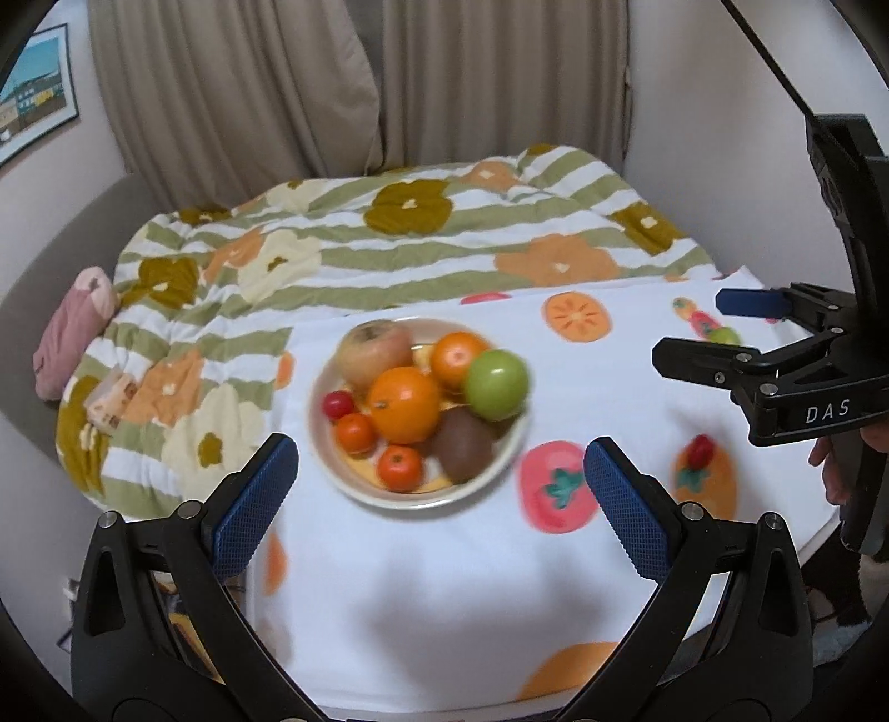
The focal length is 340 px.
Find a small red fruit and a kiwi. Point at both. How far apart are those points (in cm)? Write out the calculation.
Small red fruit: at (702, 447), depth ≈ 23.6 cm
Kiwi: at (461, 445), depth ≈ 25.0 cm
Gap in the image plane ≈ 22.4 cm
Depth gap = 25.0 − 23.6 = 1.4 cm
Total distance = √(gap in the image plane² + depth gap²) = √(22.4² + 1.4²) = 22.4 cm
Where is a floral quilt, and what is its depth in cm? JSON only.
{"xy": [214, 289], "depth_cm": 76.9}
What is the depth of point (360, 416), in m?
0.281
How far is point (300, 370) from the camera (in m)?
0.363
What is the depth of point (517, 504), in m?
0.252
